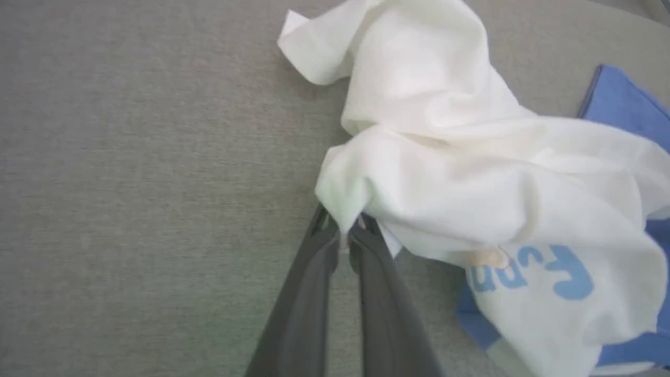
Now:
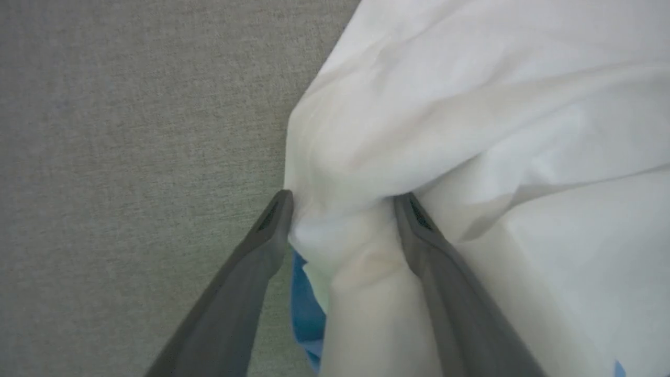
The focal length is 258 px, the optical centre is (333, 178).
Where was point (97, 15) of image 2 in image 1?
[147, 27]
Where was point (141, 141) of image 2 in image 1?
[158, 126]
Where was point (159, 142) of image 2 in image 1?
[174, 130]
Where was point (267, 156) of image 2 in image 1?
[266, 155]
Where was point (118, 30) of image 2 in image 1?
[162, 42]
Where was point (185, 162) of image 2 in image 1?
[193, 149]
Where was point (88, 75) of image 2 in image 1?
[125, 67]
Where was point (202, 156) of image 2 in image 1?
[210, 146]
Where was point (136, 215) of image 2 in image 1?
[132, 188]
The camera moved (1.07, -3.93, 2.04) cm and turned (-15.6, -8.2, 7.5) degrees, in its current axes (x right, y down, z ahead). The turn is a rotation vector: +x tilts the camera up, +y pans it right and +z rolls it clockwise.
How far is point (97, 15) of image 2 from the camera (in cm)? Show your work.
Same point in image 1: (147, 27)
Lens distortion: too large to triangulate
Estimated depth ≈ 12.7 cm
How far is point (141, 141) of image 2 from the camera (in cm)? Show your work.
Same point in image 1: (158, 126)
Lens distortion: small
Without the rotation = (158, 126) rotated by (15.6, 8.2, -7.5) degrees = (186, 77)
Parallax in y = 77 - 141 = -64 px
Pixels from centre = 77 - 178 = -101 px
Depth = (focal length · move down - pixels from centre · move ahead) / parallax = (258 · (-3.93) - (-101) · 2.04) / (-64) = (-1013.94 - (-206.04)) / (-64) = -807.9 / (-64) = 12.6 cm
